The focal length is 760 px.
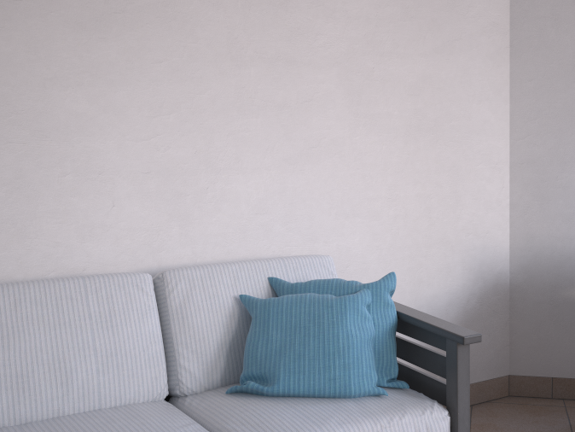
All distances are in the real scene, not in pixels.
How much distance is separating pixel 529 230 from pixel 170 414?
194cm

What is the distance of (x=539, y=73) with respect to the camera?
10.8 ft

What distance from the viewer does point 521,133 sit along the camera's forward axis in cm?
335

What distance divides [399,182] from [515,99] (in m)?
0.74

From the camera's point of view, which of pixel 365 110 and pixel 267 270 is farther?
pixel 365 110

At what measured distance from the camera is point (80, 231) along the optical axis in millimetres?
2445

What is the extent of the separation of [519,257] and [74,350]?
206cm

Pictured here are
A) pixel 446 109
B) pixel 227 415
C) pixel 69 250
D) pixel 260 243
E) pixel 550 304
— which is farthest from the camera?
pixel 550 304

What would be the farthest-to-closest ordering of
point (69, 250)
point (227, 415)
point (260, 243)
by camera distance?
point (260, 243) → point (69, 250) → point (227, 415)

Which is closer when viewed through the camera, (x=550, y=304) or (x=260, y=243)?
(x=260, y=243)

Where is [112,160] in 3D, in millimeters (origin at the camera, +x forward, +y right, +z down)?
(2478, -569, -182)

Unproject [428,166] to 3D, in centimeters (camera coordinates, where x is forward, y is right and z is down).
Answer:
(314, 59, -21)

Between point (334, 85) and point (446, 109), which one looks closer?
point (334, 85)

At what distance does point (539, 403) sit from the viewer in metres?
3.36

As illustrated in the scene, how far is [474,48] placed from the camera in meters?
3.23

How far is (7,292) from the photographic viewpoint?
2.16 metres

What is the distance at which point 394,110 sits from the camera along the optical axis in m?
3.03

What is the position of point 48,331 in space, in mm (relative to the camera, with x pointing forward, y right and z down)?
(2161, -669, 323)

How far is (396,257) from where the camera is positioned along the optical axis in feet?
10.1

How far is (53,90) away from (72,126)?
125mm

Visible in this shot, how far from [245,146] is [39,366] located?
1.03 m

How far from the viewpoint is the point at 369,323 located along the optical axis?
91.8 inches

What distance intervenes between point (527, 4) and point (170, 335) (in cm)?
215
